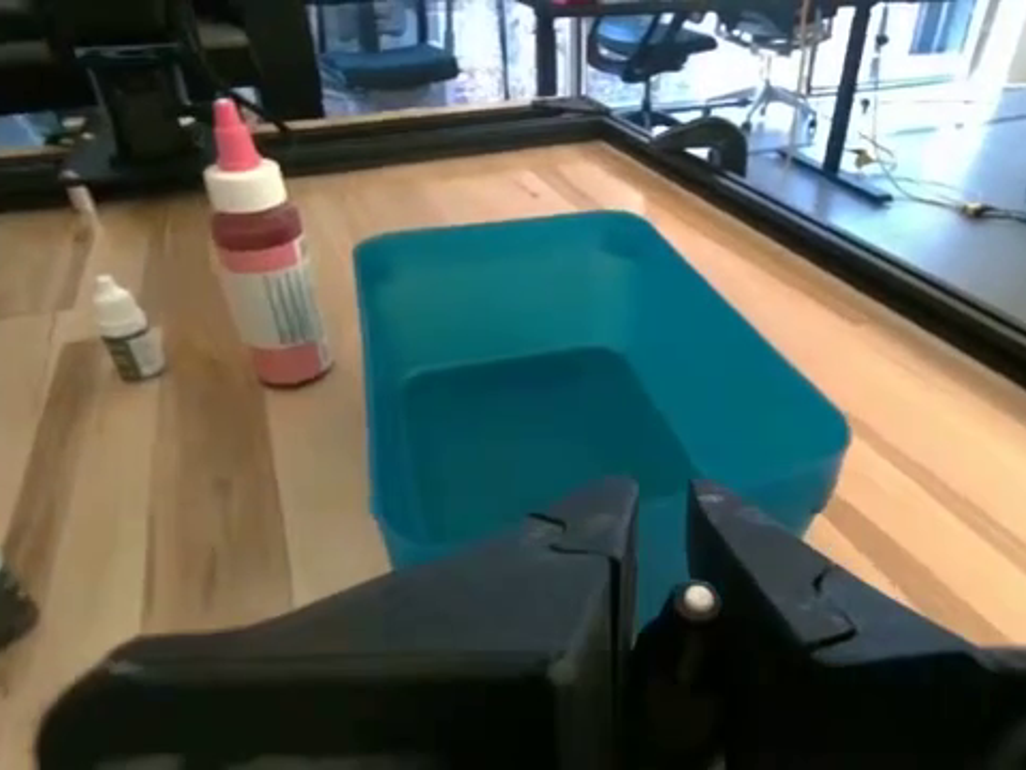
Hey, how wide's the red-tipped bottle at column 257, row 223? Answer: around 3.3 centimeters
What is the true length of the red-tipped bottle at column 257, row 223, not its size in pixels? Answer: around 11.8 centimeters
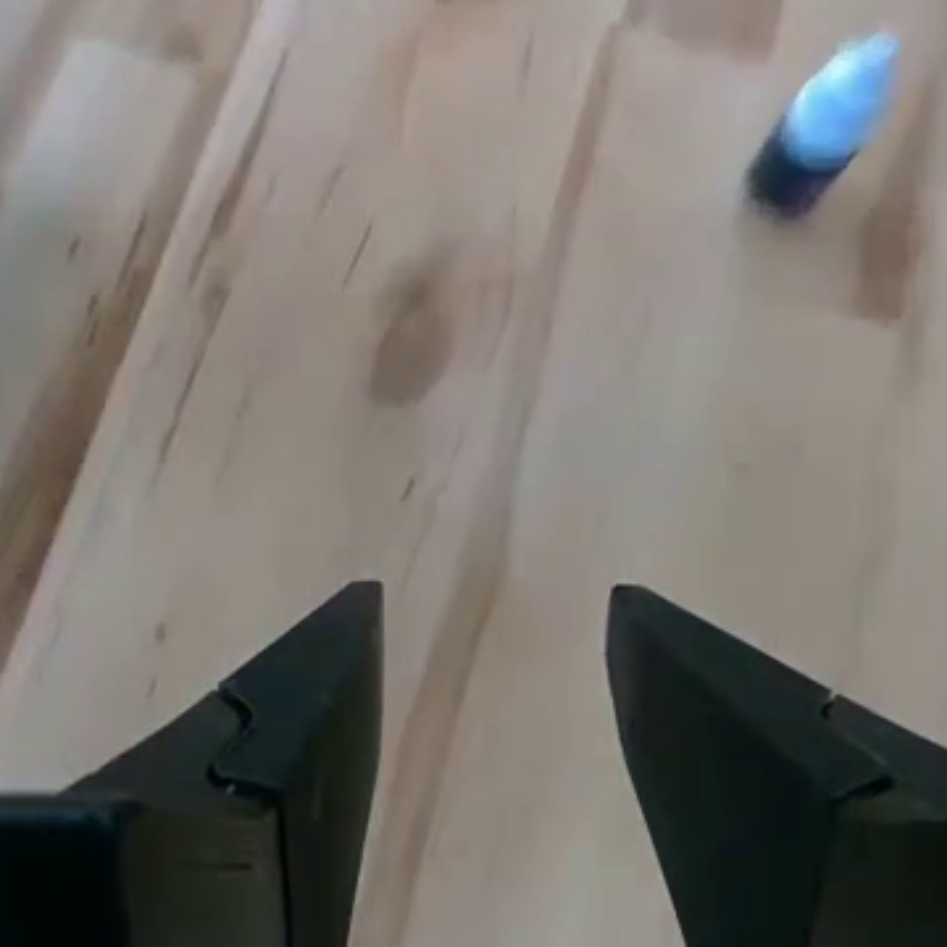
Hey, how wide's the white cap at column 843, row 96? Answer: around 1.6 centimeters
